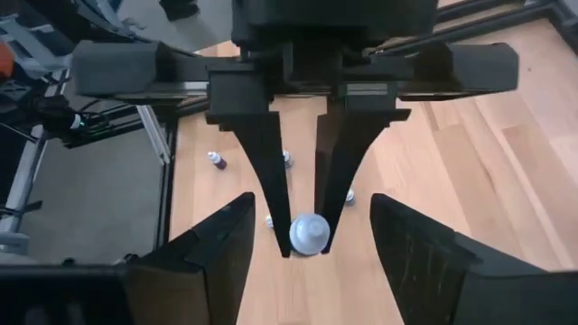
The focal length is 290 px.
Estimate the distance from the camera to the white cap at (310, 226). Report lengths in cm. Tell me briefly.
Its depth is about 12 centimeters.
